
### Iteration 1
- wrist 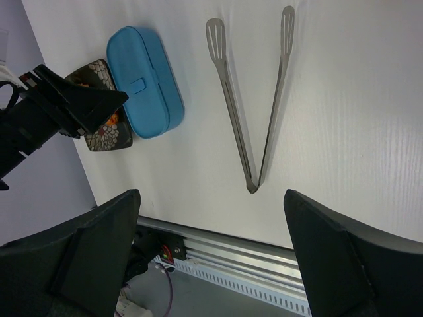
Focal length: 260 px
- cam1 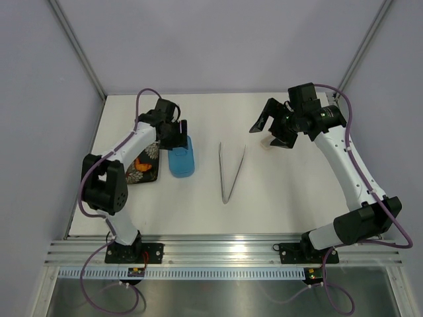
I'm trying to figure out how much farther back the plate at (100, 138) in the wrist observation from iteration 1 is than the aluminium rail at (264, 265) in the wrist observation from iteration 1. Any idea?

144 millimetres.


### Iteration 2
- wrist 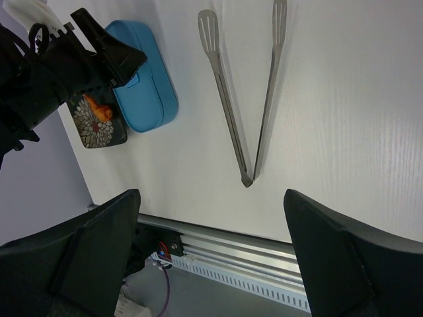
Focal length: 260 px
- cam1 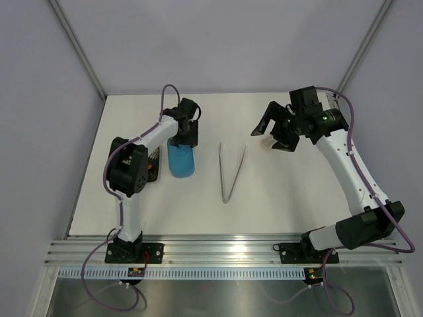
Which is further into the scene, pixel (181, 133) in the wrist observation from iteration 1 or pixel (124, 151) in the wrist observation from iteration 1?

Pixel (124, 151) in the wrist observation from iteration 1.

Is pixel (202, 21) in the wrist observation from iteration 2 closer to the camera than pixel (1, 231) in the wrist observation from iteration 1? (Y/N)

Y.

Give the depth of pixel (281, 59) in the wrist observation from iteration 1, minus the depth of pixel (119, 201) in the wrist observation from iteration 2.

227 millimetres.

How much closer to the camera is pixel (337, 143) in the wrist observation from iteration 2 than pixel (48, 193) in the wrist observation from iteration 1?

404 millimetres.

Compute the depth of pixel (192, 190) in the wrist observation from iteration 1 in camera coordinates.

542 millimetres.

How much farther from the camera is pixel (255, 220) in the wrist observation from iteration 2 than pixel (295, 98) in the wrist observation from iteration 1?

116 millimetres.

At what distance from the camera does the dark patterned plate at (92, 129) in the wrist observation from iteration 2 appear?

640 millimetres.

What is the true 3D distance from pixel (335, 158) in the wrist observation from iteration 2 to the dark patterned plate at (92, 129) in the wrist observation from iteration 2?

554 millimetres.

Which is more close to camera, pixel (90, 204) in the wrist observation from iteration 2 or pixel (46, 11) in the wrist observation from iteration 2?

Pixel (46, 11) in the wrist observation from iteration 2.

